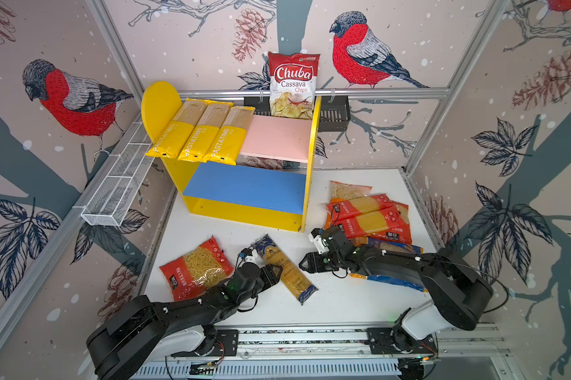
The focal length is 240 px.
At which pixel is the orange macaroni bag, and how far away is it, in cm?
(339, 192), 108.1 cm
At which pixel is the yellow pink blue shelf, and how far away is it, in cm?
(269, 184), 99.0 cm
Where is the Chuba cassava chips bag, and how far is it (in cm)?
(293, 76), 85.7 cm
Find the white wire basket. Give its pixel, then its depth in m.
(107, 207), 0.706 m
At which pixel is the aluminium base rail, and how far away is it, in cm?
(250, 354), 73.3 cm
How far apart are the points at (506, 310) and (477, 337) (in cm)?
12.4
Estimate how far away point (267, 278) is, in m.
0.75
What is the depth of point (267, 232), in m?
1.00
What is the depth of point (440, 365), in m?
0.71
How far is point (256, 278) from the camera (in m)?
0.67
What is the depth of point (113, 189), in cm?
74.6
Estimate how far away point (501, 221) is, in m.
0.74
